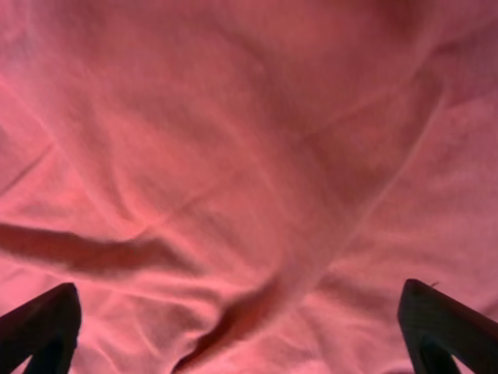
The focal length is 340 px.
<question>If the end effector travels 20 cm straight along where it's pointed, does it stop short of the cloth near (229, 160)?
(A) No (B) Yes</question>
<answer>(A)</answer>
